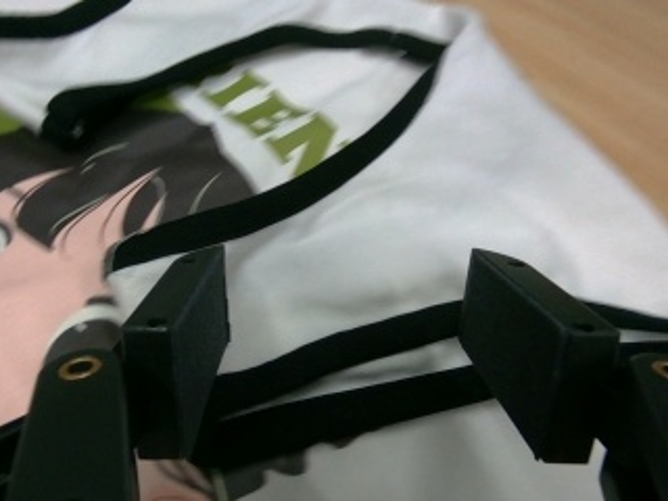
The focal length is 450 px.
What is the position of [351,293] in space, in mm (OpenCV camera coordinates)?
(5, 12, 124)

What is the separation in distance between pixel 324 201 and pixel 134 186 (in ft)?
0.187

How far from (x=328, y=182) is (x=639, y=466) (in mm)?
104

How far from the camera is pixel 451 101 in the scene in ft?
0.557

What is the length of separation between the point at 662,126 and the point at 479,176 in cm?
10.6

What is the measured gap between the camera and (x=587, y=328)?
0.227 ft

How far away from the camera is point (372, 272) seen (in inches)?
5.10

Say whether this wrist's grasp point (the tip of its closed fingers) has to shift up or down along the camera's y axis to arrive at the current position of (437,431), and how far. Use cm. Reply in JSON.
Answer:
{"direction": "down", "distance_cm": 3.4}

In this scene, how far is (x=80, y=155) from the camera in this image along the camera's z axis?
0.133 meters

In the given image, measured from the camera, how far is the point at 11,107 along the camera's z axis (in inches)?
4.88

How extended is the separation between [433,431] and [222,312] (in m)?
0.057

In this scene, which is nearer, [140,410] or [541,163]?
[140,410]

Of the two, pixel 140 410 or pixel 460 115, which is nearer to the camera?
pixel 140 410

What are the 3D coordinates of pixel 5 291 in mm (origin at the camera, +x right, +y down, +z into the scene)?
(-81, 10, 106)

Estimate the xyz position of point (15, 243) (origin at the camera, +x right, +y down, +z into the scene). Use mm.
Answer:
(-84, -2, 113)

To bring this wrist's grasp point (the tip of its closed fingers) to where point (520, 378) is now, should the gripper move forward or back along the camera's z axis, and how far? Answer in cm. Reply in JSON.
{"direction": "back", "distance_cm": 3.5}

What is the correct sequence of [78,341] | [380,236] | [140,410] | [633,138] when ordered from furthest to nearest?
[633,138], [380,236], [78,341], [140,410]

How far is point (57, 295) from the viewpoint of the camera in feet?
0.355

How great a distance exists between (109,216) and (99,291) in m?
0.024

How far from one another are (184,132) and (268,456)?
10.3 cm

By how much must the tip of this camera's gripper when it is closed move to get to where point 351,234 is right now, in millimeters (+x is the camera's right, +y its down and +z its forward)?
(4, -13, 23)

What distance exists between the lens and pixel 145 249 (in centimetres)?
11.9

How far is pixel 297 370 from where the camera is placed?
109 mm

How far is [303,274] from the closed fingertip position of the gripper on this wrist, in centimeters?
1.6

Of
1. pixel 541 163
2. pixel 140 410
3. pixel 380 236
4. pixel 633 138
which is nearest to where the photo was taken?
pixel 140 410

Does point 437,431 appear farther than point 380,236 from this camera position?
No

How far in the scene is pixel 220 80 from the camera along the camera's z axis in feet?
0.537
